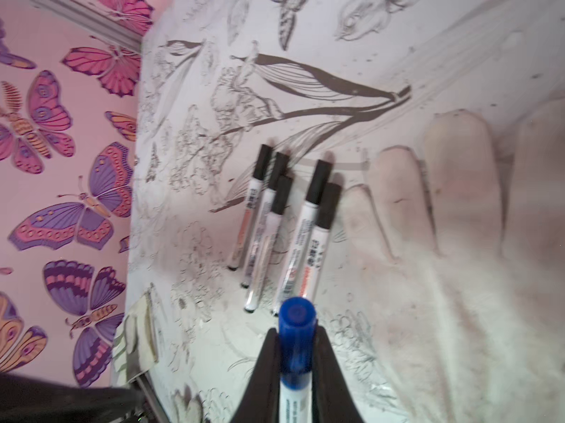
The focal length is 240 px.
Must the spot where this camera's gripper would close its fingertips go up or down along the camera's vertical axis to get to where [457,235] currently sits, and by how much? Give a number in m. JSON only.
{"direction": "up", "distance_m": 0.036}

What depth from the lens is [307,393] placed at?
0.097 meters

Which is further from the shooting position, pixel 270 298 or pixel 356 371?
pixel 270 298

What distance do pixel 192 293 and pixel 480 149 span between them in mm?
371

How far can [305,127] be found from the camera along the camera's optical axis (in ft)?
0.712

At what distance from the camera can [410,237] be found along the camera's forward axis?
5.82 inches

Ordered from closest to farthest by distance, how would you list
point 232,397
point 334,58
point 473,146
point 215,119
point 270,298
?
1. point 473,146
2. point 334,58
3. point 270,298
4. point 232,397
5. point 215,119

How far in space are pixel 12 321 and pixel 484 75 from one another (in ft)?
2.853

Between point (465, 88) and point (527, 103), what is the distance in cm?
3.0

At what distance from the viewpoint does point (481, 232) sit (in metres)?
0.123

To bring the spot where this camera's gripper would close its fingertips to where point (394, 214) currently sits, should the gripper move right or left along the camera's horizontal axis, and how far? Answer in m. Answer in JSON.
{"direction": "right", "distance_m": 0.069}

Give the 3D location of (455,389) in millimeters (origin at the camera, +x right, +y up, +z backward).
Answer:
(96, -92, -129)

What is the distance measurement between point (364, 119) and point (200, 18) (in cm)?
35.6

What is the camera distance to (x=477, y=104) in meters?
0.127

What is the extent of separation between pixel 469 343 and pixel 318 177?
0.135 m

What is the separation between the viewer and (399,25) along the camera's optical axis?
15.9 cm

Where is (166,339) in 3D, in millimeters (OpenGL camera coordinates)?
(-201, -208, -429)

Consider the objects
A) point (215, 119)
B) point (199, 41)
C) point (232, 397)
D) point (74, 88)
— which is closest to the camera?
point (232, 397)

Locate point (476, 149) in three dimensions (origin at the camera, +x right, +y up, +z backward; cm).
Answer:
(10.8, 3.2, -12.6)

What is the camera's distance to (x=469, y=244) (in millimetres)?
126

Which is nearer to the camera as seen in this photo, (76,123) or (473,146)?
(473,146)

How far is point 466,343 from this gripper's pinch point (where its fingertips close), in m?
0.099

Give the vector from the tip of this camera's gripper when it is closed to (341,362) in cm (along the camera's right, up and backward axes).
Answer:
(4.0, -5.9, -8.7)

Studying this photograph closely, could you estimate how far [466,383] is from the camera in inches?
4.89

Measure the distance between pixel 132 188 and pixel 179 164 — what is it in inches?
14.05

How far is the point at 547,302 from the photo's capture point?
0.336 feet

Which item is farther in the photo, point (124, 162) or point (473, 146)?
point (124, 162)
